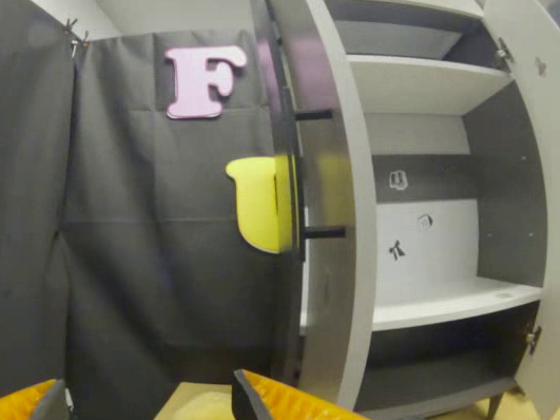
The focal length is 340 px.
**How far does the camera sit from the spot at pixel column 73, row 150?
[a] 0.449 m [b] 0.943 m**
[b]

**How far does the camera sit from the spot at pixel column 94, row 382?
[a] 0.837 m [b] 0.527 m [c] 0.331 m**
[a]

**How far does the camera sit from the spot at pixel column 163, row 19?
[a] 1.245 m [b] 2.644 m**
[b]

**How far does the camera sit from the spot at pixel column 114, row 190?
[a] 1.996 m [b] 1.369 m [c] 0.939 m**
[c]

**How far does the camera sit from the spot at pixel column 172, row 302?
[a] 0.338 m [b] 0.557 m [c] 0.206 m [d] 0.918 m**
[d]

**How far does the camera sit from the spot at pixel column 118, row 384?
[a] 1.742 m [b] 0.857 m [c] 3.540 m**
[b]

